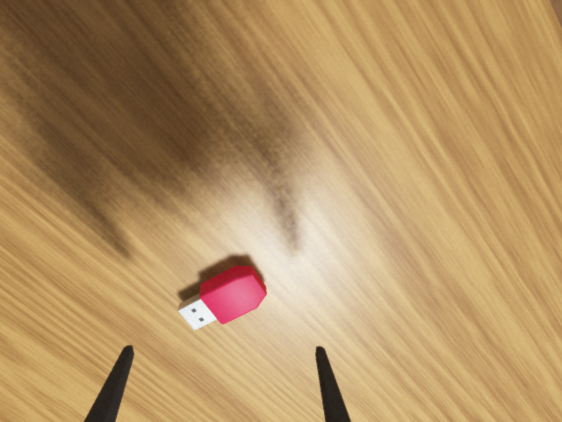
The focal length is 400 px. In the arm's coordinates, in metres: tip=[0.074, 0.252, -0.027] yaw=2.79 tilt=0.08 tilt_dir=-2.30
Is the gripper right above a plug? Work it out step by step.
Plug: pixel (225, 297)
Where the gripper would land: (225, 307)
Offset right in the picture: about 0.000 m
Offset up in the picture: about 0.005 m
Picture right, in the arm's axes = (cos(yaw), sin(yaw)) = (cos(2.79), sin(2.79)) = (-0.939, 0.344)
Picture up, in the arm's axes = (-sin(yaw), cos(yaw)) = (-0.344, -0.939)
Move = offset right * picture right + offset up * picture up = 0.000 * (-0.939, 0.344) + 0.005 * (-0.344, -0.939) = (-0.002, -0.005) m
New position = tip + move = (0.074, 0.252) + (-0.002, -0.005) = (0.072, 0.247) m
Distance to move = sqrt((-0.002)^2 + (-0.005)^2) = 0.005 m
Lined up (within 0.02 m)? 0.005 < 0.02, so yes
